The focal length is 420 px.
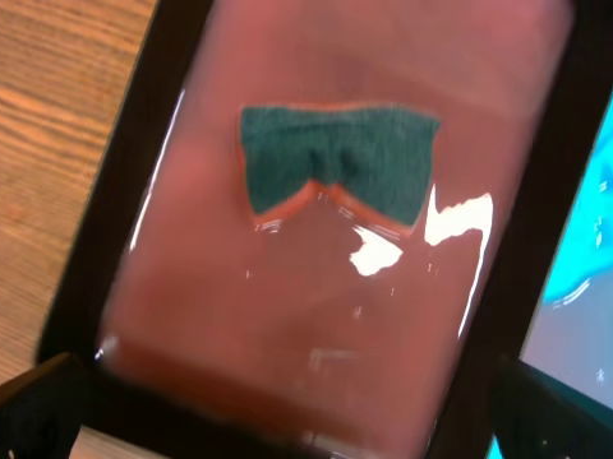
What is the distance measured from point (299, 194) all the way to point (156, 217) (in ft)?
0.24

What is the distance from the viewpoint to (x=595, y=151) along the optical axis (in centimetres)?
20.3

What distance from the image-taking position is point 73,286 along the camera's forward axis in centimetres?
17.4

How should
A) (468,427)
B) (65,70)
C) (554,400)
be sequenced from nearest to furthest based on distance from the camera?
1. (554,400)
2. (468,427)
3. (65,70)

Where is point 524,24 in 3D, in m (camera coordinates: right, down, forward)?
(0.104, -0.098, 0.201)

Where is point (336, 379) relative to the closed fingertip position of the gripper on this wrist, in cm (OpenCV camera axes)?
(1.9, 3.8, 10.5)

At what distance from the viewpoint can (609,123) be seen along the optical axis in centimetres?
20.3

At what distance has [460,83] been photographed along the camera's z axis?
0.20m

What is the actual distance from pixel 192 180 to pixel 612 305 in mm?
210

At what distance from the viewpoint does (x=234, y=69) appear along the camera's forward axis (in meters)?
0.20

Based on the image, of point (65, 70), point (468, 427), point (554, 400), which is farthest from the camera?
point (65, 70)

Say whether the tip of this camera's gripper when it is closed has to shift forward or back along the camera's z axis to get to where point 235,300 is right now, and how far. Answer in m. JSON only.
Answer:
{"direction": "forward", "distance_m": 0.107}

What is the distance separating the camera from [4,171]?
211mm

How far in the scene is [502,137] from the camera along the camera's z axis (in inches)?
7.90

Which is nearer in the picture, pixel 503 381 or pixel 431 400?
pixel 503 381

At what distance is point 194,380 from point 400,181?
0.447ft

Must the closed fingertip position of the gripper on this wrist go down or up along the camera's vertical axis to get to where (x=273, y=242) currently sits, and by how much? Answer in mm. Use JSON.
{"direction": "up", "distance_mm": 27}

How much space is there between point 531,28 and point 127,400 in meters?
0.27

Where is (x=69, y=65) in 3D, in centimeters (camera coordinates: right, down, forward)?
(-12.5, -8.7, 21.2)

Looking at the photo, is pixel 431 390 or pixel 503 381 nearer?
pixel 503 381

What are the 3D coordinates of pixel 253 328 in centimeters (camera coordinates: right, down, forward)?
(-2.6, 4.8, 20.1)

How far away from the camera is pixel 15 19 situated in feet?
0.70

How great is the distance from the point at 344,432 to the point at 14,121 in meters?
0.23

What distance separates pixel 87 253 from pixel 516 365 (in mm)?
166

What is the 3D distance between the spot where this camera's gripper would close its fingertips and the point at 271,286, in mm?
108

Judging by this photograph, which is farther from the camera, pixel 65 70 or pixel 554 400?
pixel 65 70

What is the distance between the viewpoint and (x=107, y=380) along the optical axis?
0.659ft
